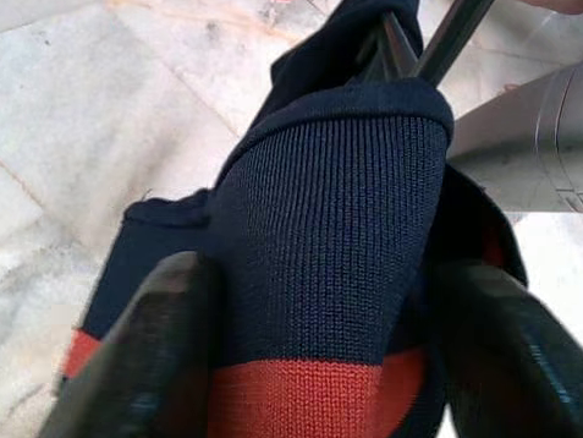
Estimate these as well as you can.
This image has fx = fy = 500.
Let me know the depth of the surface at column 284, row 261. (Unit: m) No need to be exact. 0.08
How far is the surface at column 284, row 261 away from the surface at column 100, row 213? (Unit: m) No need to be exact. 0.75
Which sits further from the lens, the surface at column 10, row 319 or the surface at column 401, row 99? surface at column 10, row 319
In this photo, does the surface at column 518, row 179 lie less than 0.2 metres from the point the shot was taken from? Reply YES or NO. NO
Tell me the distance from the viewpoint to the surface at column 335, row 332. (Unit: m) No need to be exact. 0.08
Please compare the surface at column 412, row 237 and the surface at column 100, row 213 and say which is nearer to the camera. surface at column 412, row 237
